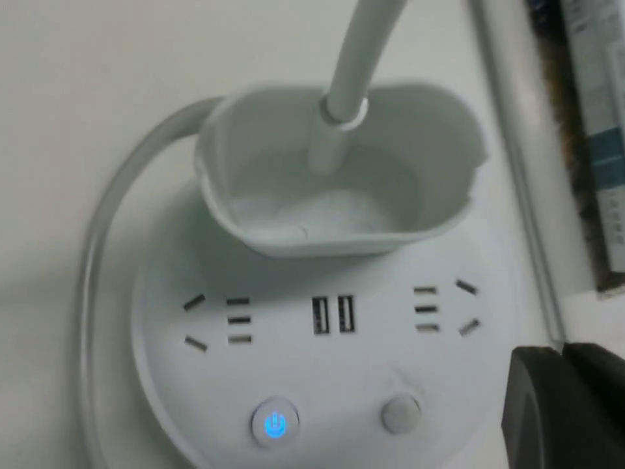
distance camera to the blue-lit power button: 0.19 m
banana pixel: Banana not found
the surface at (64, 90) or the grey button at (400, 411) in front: The grey button at (400, 411)
